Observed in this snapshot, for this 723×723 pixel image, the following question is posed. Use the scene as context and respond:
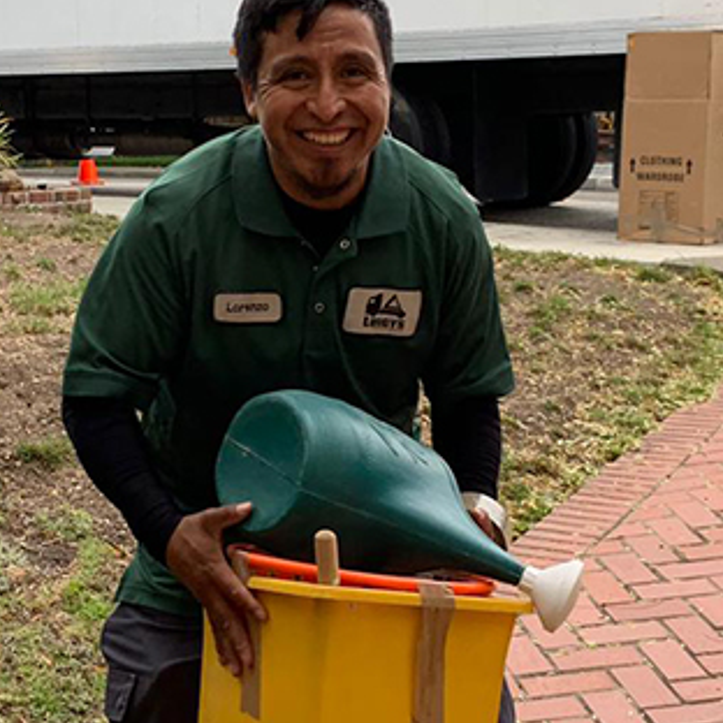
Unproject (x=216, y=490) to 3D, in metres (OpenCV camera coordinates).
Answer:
(-0.20, 0.17, 1.96)

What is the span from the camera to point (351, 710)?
1.67 metres

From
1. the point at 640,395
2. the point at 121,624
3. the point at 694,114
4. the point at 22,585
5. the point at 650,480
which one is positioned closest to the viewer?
the point at 121,624

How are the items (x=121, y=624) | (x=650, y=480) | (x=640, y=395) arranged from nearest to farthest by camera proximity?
(x=121, y=624) → (x=650, y=480) → (x=640, y=395)

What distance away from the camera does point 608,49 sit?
9.93 meters

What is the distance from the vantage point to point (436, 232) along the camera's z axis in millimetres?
2015

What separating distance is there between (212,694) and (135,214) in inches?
25.1

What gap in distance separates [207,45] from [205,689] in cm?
1049

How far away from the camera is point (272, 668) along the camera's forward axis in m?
1.70

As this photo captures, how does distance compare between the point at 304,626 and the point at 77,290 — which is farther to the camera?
the point at 77,290

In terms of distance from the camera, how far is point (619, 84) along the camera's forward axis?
10689mm

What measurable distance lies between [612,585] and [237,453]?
2.66 metres

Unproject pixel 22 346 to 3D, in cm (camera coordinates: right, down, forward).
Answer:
(-132, -6, 561)

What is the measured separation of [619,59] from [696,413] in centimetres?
508

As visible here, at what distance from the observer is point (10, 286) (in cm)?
663

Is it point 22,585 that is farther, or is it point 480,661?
point 22,585

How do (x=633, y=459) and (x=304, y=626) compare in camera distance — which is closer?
(x=304, y=626)

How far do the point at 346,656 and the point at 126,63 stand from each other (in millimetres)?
11212

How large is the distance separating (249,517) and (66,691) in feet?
5.48

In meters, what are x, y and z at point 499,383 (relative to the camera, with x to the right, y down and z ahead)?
(0.20, 0.03, 2.13)

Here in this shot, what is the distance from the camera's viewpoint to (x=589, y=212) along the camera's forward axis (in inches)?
507

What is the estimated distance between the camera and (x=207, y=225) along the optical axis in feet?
6.25

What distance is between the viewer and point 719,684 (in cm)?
363
